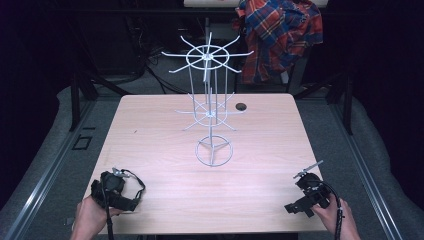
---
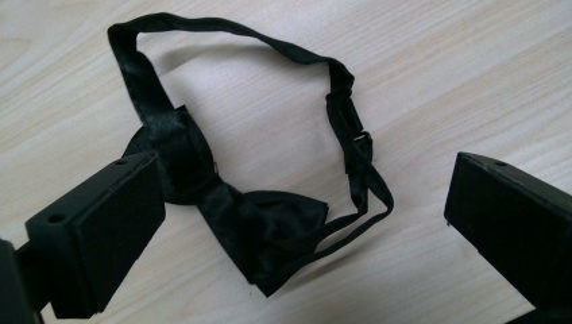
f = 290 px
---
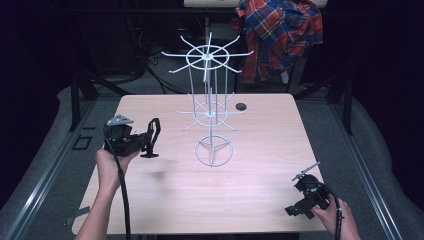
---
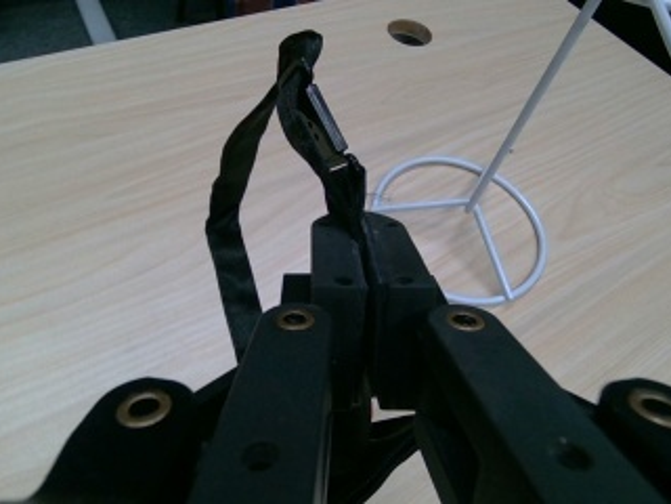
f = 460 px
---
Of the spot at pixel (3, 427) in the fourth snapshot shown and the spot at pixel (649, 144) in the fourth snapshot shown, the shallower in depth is the spot at pixel (3, 427) in the fourth snapshot shown.
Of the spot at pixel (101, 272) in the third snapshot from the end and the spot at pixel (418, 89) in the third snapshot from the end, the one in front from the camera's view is the spot at pixel (101, 272) in the third snapshot from the end.
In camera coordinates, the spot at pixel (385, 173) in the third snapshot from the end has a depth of 14 cm.
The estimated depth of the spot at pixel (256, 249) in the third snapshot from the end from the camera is 12 cm.
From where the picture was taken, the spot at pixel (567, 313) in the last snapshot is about 33 cm away.
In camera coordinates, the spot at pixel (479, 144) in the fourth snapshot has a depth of 42 cm.
